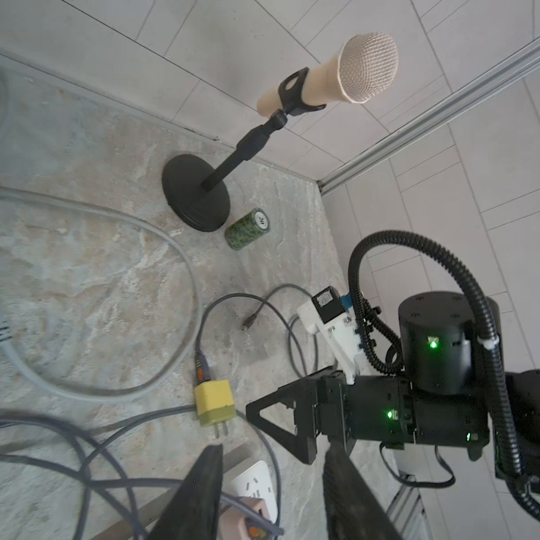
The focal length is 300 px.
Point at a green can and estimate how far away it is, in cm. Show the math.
Pixel: (252, 226)
Edges: (227, 243), (267, 216)
Apparent span = √((267 − 227)² + (243 − 216)²) = 48 px
Physical span ≈ 7.4 cm
Depth = focal length × physical span / apparent span = 300 × 7.4 / 48 = 46.2 cm
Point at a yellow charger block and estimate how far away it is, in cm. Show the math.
Pixel: (213, 394)
Edges: (197, 405), (233, 398)
Apparent span = √((233 − 197)² + (405 − 398)²) = 37 px
Physical span ≈ 4.3 cm
Depth = focal length × physical span / apparent span = 300 × 4.3 / 37 = 34.9 cm
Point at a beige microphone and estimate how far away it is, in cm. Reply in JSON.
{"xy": [357, 74], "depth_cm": 25.6}
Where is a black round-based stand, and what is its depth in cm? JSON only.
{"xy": [201, 207], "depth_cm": 43.7}
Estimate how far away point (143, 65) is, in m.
0.395
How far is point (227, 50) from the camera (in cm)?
40.2
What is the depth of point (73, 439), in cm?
26.5
